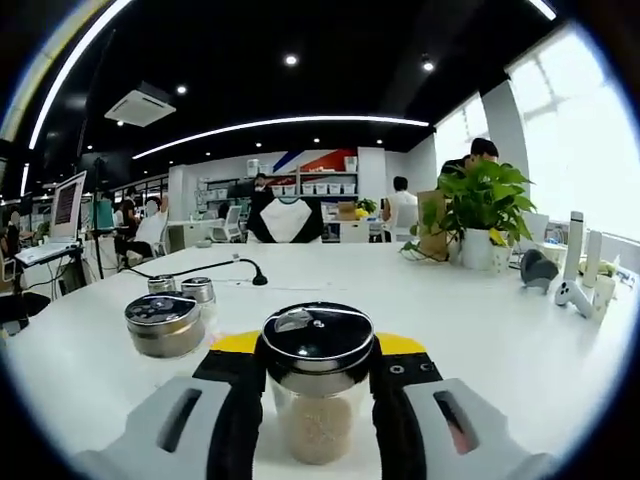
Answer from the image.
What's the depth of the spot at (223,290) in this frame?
43.7 cm.

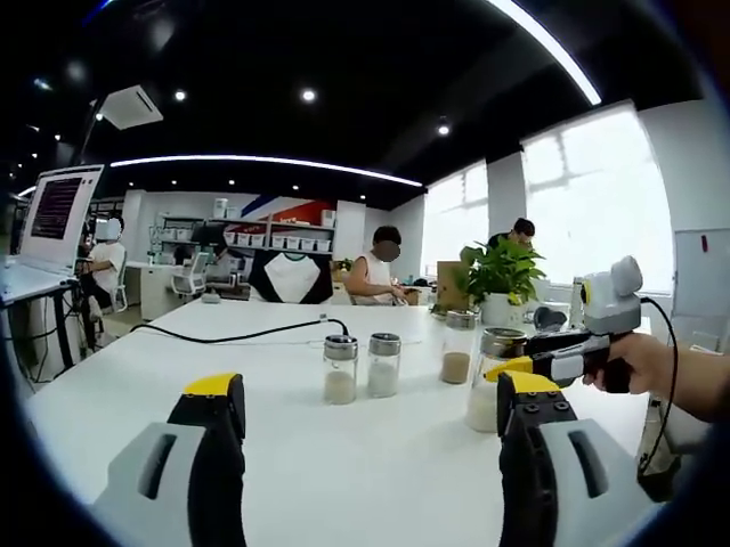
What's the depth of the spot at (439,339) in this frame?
65.5 cm.

